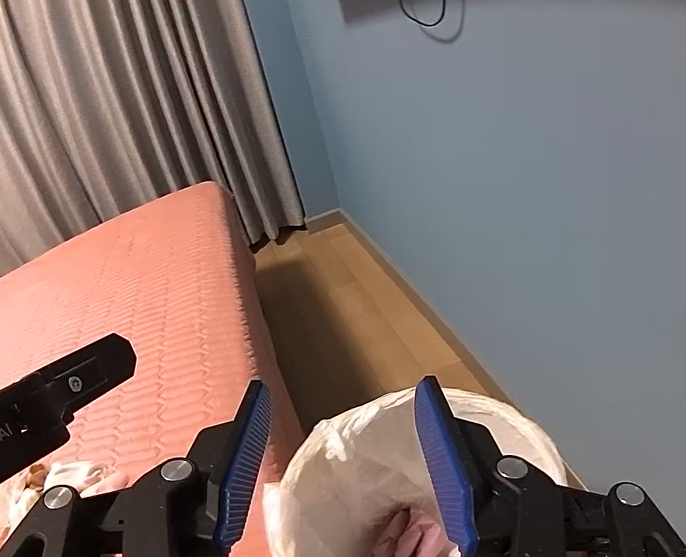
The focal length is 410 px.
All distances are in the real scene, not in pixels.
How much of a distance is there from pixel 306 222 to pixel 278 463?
1541 mm

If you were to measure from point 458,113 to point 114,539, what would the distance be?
29.32 inches

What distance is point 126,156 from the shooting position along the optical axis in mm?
1458

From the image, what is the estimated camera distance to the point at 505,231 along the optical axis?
681mm

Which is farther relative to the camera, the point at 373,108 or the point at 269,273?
the point at 269,273

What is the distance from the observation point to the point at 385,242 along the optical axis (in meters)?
1.38

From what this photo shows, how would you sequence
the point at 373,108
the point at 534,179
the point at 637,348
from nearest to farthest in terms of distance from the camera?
the point at 637,348, the point at 534,179, the point at 373,108

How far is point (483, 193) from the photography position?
70.6 centimetres

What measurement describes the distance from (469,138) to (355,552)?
2.171 ft

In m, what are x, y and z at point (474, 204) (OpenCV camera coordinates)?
(0.251, -0.142, 0.749)

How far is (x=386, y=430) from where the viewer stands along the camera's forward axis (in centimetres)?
37.9

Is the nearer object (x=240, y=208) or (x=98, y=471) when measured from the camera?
(x=98, y=471)

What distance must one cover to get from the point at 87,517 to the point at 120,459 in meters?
0.41

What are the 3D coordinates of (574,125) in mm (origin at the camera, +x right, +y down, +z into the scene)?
(290, -194, 429)

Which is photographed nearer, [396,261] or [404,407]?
[404,407]

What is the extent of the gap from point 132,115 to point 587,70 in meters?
1.54

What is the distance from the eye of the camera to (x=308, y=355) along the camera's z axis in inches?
47.98

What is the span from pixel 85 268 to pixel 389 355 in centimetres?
85.8

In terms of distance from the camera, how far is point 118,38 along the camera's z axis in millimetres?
1184

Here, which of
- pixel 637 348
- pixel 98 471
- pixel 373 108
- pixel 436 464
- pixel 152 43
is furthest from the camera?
pixel 152 43

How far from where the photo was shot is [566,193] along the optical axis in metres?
0.49

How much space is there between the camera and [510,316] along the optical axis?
0.77 m

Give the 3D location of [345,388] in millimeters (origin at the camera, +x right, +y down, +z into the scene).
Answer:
(6, 295, 1075)
